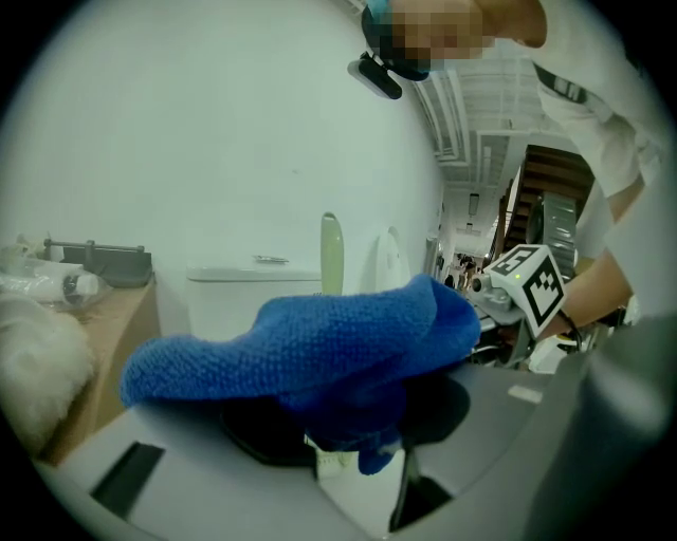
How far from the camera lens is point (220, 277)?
10.08 inches

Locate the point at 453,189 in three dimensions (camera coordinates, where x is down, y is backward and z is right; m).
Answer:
(-1.932, -3.110, 2.684)

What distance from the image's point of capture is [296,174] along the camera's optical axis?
0.558 metres

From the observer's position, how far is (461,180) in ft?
8.677

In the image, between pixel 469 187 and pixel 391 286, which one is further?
pixel 469 187

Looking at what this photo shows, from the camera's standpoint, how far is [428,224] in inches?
86.08

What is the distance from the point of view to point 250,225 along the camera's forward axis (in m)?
0.475

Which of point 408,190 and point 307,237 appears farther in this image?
point 408,190

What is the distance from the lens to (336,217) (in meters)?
0.761

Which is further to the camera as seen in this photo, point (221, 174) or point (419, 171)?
point (419, 171)

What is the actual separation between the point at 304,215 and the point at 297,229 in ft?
0.224

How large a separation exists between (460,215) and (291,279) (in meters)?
5.745

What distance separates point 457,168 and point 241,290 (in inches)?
148.84

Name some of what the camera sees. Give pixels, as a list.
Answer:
- nubby blue cloth (308, 339)

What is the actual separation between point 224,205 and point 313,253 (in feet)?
1.289

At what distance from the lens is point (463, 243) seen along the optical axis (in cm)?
587.4

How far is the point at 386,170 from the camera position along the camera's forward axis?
3.391ft

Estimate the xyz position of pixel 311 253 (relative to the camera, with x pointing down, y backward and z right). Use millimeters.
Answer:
(-76, -688, -128)
